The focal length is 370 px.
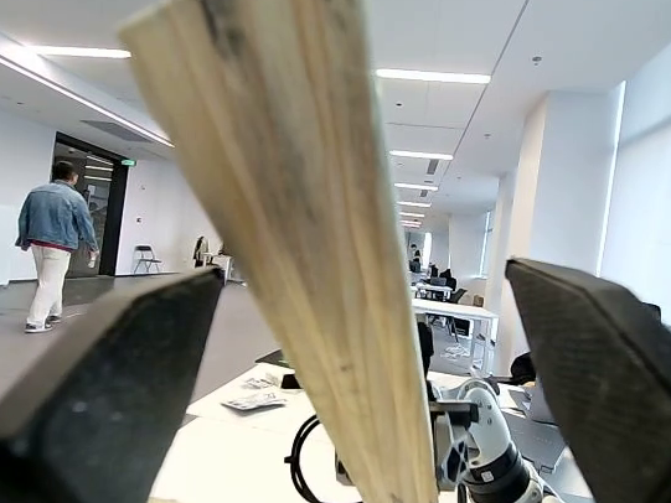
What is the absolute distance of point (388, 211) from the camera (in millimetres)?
82

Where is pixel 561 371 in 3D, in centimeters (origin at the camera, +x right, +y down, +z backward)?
(4.3, 2.3, -7.1)

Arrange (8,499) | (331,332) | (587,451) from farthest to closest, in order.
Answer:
(331,332)
(587,451)
(8,499)

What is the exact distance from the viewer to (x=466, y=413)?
32.5 centimetres

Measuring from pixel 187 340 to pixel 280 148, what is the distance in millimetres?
47

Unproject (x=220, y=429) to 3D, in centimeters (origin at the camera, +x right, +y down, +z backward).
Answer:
(-23.9, 37.1, -78.0)

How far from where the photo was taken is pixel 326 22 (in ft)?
0.26

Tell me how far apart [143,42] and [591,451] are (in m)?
0.12

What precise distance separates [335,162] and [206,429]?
0.83 m

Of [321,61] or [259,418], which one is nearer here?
[321,61]

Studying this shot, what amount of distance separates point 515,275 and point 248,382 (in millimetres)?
1050

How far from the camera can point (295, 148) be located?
3.50 inches

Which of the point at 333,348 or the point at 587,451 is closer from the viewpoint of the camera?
the point at 587,451

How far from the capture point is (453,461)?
29.2cm

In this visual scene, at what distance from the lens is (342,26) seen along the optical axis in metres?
0.08

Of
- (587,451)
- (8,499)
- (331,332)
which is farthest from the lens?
(331,332)

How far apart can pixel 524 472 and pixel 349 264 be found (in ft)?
1.37

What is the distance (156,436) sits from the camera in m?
0.06

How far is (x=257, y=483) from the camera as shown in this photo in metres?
0.62

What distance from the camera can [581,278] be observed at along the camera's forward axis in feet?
0.24

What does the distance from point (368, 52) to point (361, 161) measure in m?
0.02

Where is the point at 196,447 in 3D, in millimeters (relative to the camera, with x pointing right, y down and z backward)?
(-258, 367, -700)

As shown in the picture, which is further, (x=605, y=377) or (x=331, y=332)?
(x=331, y=332)
